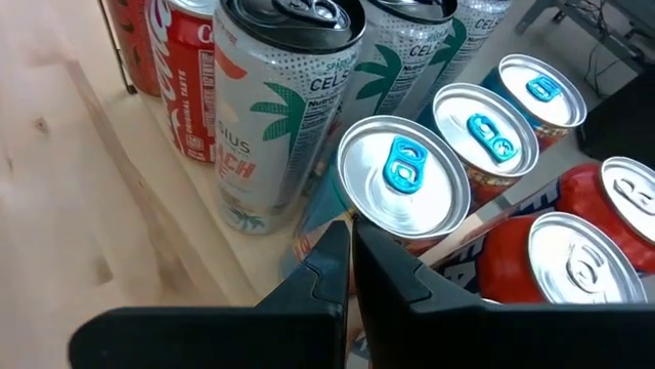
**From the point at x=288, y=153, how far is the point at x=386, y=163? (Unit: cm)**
5.2

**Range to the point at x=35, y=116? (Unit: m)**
0.285

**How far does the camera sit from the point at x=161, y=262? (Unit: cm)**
25.2

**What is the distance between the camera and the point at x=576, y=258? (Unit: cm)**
13.5

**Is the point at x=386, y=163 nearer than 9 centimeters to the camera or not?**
No

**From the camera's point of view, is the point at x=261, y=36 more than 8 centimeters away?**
Yes

